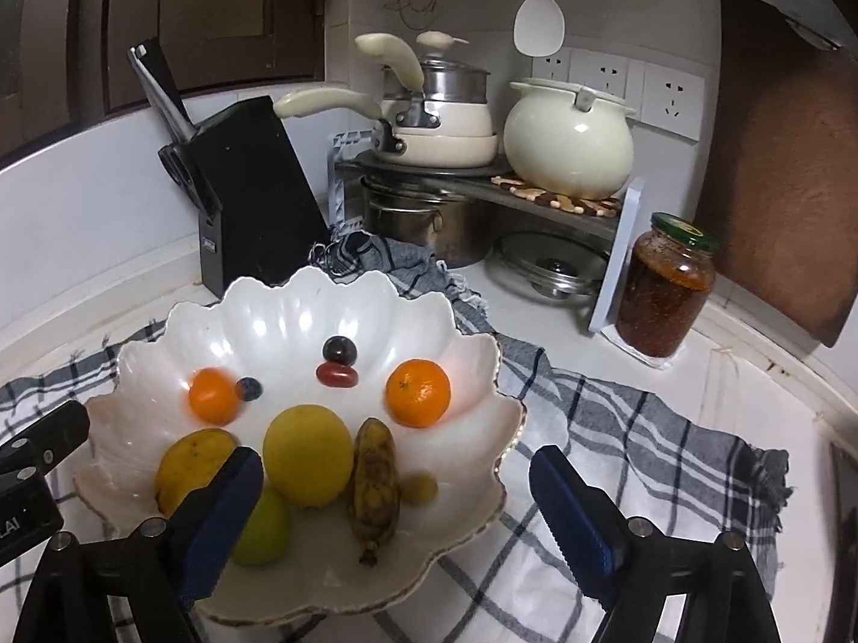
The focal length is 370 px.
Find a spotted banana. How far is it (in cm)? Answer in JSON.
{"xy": [374, 483], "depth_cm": 19.8}
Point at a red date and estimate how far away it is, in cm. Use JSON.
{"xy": [338, 376], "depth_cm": 29.1}
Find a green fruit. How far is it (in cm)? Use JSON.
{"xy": [264, 531], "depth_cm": 16.5}
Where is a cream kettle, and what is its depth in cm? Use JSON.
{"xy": [568, 140], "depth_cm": 31.0}
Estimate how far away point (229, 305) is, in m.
0.304
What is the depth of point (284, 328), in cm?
31.9
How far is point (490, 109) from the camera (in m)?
0.485
